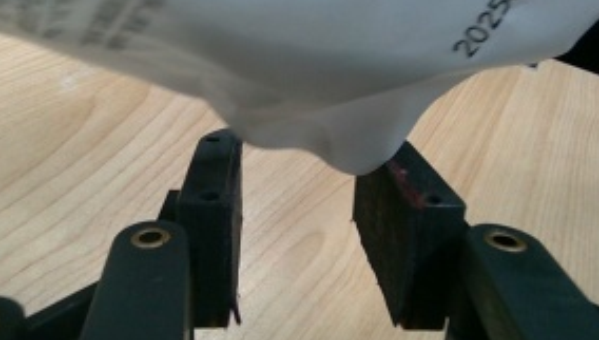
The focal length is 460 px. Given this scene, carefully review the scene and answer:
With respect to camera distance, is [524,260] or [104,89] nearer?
[524,260]

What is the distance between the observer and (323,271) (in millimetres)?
169

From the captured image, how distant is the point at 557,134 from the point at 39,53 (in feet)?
0.98

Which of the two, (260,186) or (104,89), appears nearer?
(260,186)

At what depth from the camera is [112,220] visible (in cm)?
16.5

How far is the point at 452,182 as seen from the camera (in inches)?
8.77

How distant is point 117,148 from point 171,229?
139 millimetres

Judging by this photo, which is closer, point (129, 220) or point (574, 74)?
point (129, 220)

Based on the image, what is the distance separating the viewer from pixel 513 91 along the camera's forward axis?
0.31 meters

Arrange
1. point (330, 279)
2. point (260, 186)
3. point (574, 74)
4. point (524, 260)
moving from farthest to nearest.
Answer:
point (574, 74), point (260, 186), point (330, 279), point (524, 260)

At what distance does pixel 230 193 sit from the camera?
0.08m

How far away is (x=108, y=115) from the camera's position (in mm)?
209

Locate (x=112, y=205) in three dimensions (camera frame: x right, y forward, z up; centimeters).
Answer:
(-7.1, 17.0, -1.4)

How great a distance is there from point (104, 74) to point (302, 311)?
163 millimetres

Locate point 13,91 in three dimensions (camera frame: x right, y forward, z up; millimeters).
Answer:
(-139, 207, 38)

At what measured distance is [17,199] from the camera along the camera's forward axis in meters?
0.16

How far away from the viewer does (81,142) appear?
191 mm

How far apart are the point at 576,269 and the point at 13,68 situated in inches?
10.85

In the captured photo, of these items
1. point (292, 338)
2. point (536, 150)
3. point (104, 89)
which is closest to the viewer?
point (292, 338)

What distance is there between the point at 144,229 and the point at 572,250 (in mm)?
196

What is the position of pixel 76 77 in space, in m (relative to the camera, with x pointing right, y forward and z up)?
(-0.116, 0.227, 0.048)

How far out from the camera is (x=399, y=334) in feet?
0.51

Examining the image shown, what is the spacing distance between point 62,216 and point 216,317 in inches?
4.38
